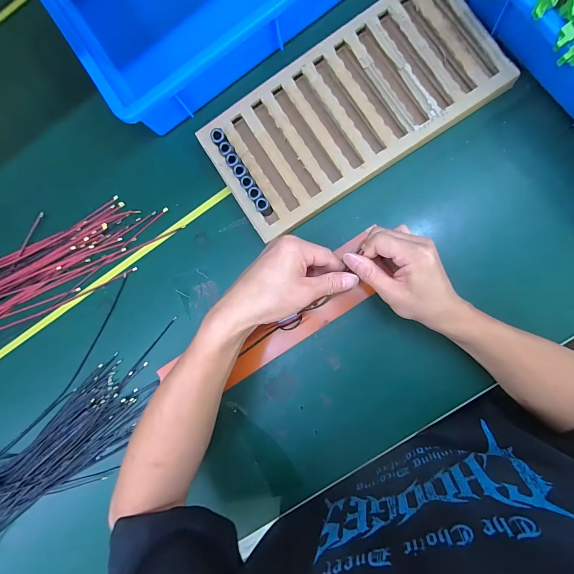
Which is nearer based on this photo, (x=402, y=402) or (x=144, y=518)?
(x=144, y=518)

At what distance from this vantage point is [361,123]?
0.397 metres

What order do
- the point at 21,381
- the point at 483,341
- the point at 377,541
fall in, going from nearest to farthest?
the point at 377,541 → the point at 483,341 → the point at 21,381

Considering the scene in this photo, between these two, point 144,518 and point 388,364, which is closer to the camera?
point 144,518

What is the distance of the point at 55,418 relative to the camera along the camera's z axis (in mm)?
452

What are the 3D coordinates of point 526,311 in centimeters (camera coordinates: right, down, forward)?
(29.0, 3.0, 36.5)

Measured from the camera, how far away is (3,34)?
487 mm

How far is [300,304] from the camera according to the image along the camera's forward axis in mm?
314

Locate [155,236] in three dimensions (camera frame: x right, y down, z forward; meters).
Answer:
(-0.183, -0.072, 0.450)

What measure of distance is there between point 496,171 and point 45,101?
27.15 inches

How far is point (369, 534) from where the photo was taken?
0.860ft

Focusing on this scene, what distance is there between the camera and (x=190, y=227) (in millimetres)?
440

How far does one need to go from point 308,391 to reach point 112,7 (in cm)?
60.8

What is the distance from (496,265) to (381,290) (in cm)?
17.4

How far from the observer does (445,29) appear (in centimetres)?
36.0

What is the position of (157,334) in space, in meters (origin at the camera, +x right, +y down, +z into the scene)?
(-0.177, 0.064, 0.443)

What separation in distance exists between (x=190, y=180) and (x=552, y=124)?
46.4 centimetres

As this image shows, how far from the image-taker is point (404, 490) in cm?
29.8

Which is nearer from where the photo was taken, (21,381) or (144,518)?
(144,518)

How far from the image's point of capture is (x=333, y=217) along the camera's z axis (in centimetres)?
39.8

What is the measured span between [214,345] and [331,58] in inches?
14.57

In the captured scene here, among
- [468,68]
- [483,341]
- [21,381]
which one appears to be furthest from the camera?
[21,381]

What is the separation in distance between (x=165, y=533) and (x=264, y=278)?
0.241 m
